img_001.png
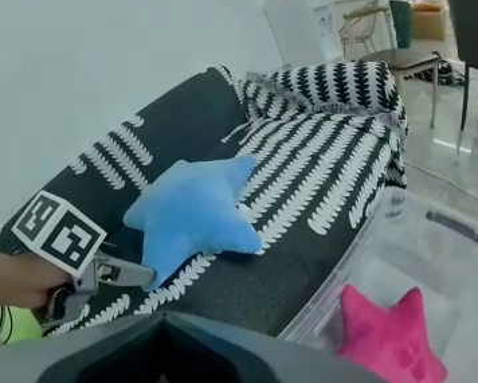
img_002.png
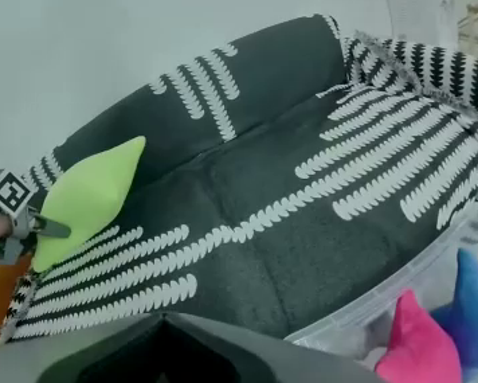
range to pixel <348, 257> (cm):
34
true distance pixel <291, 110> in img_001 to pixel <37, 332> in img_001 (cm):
112
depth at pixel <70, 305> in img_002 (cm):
33
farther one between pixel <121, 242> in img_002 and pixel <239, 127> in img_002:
pixel <239, 127> in img_002
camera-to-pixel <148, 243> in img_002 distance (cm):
43
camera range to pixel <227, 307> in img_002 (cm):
31
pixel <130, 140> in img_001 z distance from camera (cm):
63
